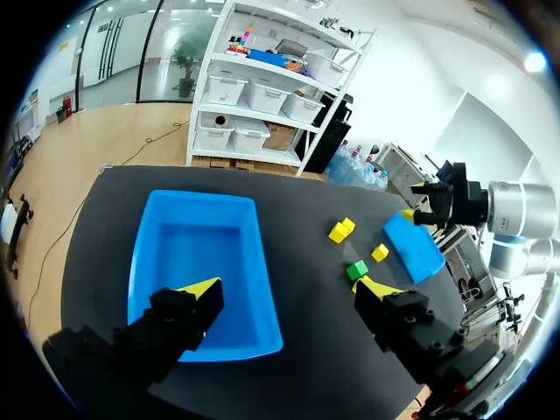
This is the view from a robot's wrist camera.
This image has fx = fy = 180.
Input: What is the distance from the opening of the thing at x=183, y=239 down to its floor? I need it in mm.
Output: ~69mm
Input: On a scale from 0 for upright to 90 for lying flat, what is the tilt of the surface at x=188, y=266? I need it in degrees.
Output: ~89°
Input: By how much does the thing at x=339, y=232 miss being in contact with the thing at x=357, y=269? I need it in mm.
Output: ~64mm
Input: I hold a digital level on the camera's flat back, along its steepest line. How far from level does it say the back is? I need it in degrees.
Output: ~48°
